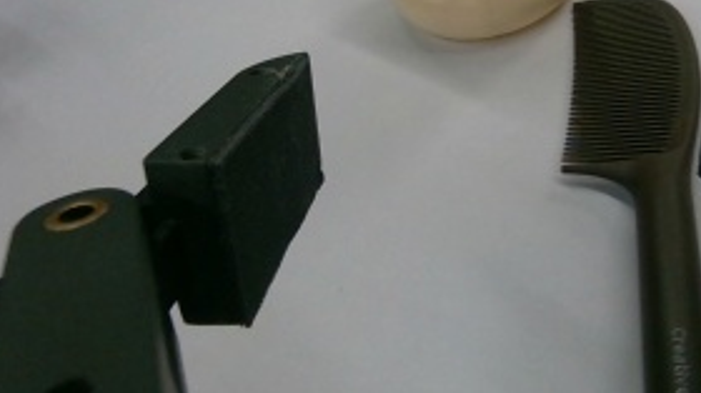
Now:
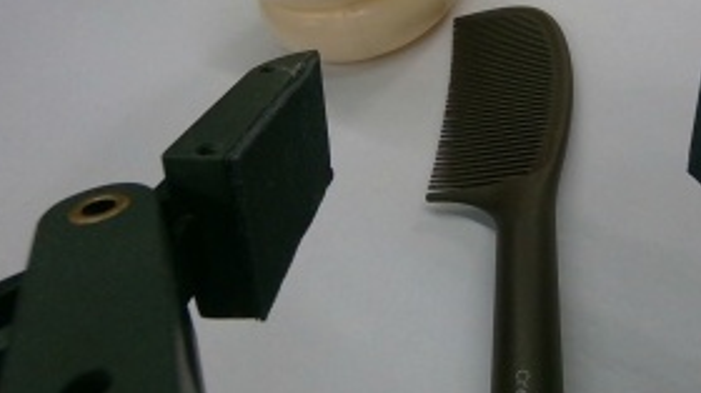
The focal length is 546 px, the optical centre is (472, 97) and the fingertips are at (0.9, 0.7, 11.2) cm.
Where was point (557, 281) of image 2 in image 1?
[698, 254]
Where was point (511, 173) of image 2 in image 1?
[645, 151]
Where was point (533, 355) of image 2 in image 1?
[685, 315]
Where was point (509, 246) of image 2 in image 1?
[651, 220]
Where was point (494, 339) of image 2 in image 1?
[641, 301]
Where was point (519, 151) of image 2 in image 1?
[651, 131]
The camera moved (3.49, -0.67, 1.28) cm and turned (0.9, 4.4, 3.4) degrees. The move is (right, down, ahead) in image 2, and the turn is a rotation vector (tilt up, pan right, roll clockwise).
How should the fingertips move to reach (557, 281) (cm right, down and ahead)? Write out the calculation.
Match in image 1: (698, 254)
Lens distortion: small
Corrected for the turn = (698, 254) rotated by (-0.9, -4.4, -3.4) degrees = (660, 247)
Shift in x = 660 - 557 = 103 px
Pixels from centre = 660 - 472 = 188 px
Depth = (focal length * move right - pixels from centre * move ahead) / shift = (546 * 3.49 - 188 * 1.28) / 103 = (1905.54 - 240.64) / 103 = 1664.9 / 103 = 16.2 cm
Right of the camera = (x - centre x) * depth / focal length = (557 - 472) * 16.2 / 546 = 2.5 cm
Down from the camera = (y - centre y) * depth / focal length = (281 - 97) * 16.2 / 546 = 5.5 cm
Offset = (right, down, depth) - fingertips = (2.5, 5.5, 16.2) - (0.9, 0.7, 11.2) = (1.6, 4.8, 5.0) cm
Would closing now pinch that exact spot? no
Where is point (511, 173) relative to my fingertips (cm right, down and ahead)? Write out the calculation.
Match in image 1: (645, 151)
Lens distortion: small
Corrected for the turn = (645, 151) rotated by (-0.9, -4.4, -3.4) degrees = (603, 150)
Shift in x = 603 - 511 = 92 px
Pixels from centre = 603 - 472 = 131 px
Depth = (focal length * move right - pixels from centre * move ahead) / shift = (546 * 3.49 - 131 * 1.28) / 92 = (1905.54 - 167.68) / 92 = 1737.86 / 92 = 18.9 cm
Right of the camera = (x - centre x) * depth / focal length = (511 - 472) * 18.9 / 546 = 1.3 cm
Down from the camera = (y - centre y) * depth / focal length = (173 - 97) * 18.9 / 546 = 2.6 cm
Offset = (right, down, depth) - fingertips = (1.3, 2.6, 18.9) - (0.9, 0.7, 11.2) = (0.4, 1.9, 7.7) cm
Would closing now pinch that exact spot? no
